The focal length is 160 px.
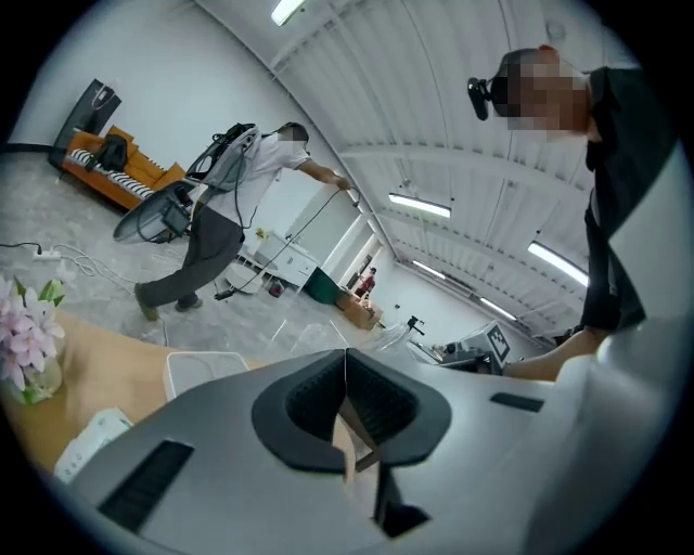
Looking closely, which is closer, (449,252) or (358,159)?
(358,159)

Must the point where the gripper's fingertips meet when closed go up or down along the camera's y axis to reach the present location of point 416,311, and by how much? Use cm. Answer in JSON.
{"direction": "down", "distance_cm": 134.2}

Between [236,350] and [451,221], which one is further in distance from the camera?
[451,221]

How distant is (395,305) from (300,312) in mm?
3997

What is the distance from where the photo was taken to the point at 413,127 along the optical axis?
1.628 meters

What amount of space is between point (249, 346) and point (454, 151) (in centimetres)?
299.8

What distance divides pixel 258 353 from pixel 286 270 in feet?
6.437

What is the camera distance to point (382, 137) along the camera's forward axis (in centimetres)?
209.5

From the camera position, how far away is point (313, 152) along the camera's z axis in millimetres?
2669

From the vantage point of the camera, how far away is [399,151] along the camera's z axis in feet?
6.574

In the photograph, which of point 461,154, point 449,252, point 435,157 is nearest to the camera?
point 461,154

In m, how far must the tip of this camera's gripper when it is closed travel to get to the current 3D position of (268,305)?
2.162

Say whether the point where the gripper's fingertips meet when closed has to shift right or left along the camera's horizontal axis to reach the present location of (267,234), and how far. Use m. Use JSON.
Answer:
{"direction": "left", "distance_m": 0.952}

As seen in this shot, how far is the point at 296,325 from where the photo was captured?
2007 mm

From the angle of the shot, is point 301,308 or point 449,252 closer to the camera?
point 301,308

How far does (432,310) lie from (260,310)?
16.797 feet

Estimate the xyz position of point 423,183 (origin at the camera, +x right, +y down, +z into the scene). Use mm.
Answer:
(1354, -1525, 2502)

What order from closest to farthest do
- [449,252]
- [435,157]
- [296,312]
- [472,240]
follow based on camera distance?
[435,157] < [296,312] < [472,240] < [449,252]

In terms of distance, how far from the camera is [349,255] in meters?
5.008

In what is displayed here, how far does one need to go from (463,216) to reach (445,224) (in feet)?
1.960

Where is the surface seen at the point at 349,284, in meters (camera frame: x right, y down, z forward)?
(0.126, 0.477, 5.569)

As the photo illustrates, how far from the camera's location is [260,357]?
1.095 meters

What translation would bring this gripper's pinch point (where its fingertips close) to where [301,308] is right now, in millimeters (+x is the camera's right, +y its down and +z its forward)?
(-763, 595, 2594)

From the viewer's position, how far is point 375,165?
9.338 ft

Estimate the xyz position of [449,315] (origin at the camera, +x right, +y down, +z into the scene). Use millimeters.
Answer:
(3376, 1484, 4706)

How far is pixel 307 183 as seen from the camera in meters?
2.939

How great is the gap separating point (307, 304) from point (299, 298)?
183mm
